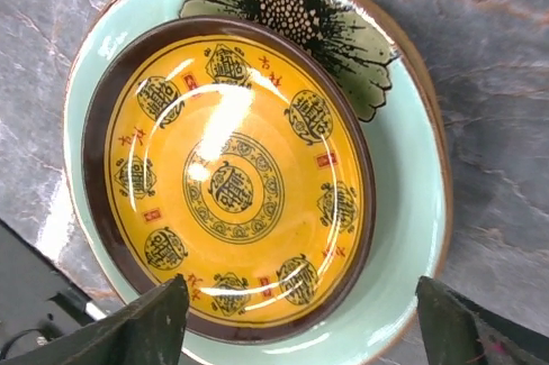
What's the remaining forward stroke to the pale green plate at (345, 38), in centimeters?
8.5 cm more.
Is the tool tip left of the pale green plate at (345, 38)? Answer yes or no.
Yes
